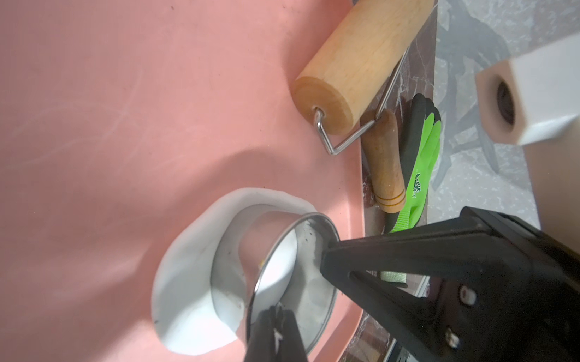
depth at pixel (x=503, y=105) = 10.1 cm
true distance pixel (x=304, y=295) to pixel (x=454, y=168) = 48.2 cm
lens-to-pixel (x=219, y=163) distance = 10.9 cm
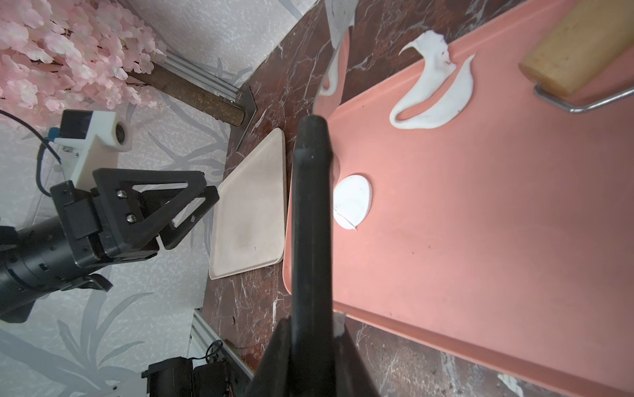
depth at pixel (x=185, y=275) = 71.3 cm
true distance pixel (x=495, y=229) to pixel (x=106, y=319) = 84.8 cm
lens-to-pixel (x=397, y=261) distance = 24.0 cm
